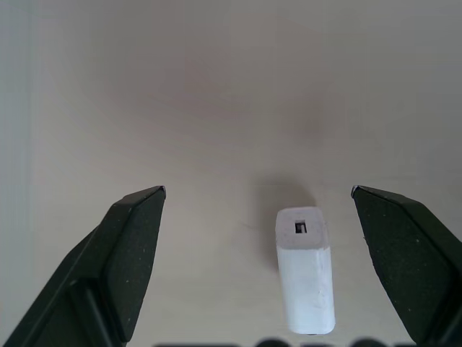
Query: What is the depth value of the white charger?
Result: Around 12.5 cm.
Query: narrower than 6 cm, the white charger?
Result: Yep.
Query: Estimate the physical length of the white charger from the picture.
Result: Around 5.9 cm.
